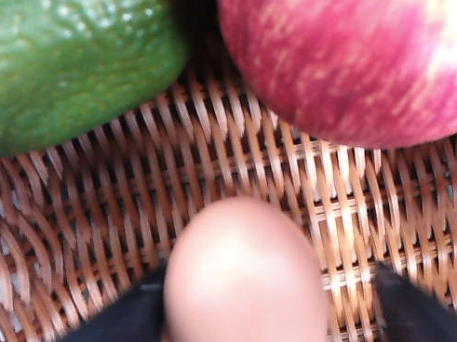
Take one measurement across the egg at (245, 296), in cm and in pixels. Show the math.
Actual span ≈ 3.9 cm
Edges: (165, 296), (324, 296)
Apparent span = 324 − 165 = 159 px
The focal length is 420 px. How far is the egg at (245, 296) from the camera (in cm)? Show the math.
Depth = focal length × actual span / apparent span = 420 × 3.9 / 159 = 10.3 cm
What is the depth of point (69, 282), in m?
0.133
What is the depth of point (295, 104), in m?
0.075
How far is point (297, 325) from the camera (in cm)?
9.7
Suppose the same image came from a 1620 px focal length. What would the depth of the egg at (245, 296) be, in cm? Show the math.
Depth = focal length × actual span / apparent span = 1620 × 3.9 / 159 = 39.7 cm
